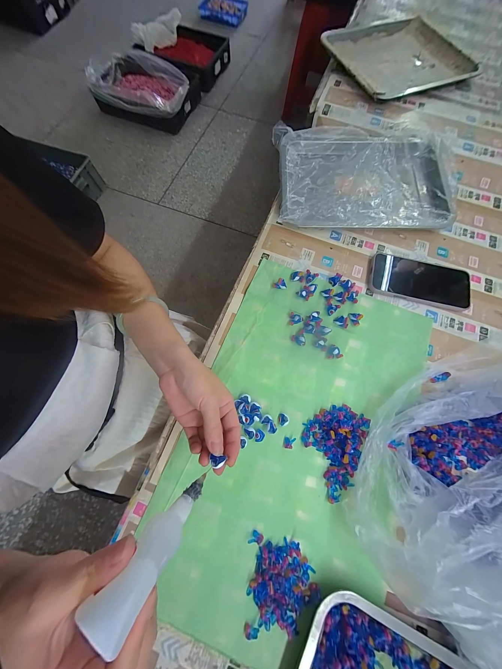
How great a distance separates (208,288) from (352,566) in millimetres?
1143

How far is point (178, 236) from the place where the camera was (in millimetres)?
1340

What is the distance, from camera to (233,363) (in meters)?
0.33

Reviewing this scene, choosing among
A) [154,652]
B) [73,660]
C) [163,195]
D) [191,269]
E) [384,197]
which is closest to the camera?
[73,660]

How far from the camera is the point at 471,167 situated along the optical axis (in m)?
0.44

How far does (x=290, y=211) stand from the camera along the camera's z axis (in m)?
0.39

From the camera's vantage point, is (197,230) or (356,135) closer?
(356,135)

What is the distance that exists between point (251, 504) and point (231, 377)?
166 mm

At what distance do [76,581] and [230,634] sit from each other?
0.797 feet

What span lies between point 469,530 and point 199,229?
1501 mm

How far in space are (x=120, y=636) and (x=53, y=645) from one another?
4.3 cm

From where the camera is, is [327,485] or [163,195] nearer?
[327,485]

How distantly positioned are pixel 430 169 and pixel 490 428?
45.7 centimetres

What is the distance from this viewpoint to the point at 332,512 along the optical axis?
0.28 meters

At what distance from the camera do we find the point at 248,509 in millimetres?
281

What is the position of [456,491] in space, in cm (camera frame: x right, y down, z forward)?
(18.1, 13.9, 19.2)

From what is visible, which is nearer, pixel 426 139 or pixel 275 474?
pixel 275 474

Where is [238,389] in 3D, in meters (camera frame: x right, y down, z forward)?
(-0.019, 0.081, 0.317)

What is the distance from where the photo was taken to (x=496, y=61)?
55.9 cm

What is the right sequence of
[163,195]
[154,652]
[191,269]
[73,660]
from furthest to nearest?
[163,195] → [191,269] → [154,652] → [73,660]

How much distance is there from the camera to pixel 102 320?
11.13 inches

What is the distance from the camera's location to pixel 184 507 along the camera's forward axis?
17.5cm

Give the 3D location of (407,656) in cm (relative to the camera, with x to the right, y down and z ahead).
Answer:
(17.2, 35.4, 23.9)
